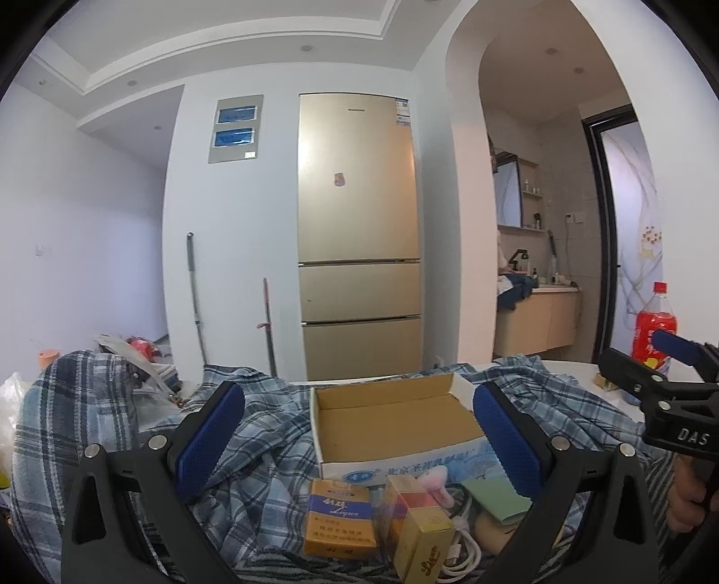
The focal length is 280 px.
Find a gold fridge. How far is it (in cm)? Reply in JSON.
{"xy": [358, 189], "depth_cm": 108.4}
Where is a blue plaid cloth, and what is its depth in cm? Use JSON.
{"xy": [250, 507], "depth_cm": 19.4}
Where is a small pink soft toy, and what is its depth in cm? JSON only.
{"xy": [432, 479], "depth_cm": 20.4}
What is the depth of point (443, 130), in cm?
127.9
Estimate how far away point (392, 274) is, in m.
1.154
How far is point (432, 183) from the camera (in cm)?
150.0
